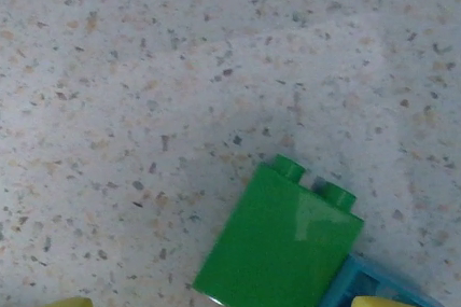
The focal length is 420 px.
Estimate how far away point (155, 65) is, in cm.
12.7
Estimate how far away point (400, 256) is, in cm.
12.4
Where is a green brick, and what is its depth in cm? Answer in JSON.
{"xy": [289, 235], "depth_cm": 11.1}
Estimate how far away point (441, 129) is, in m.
0.122
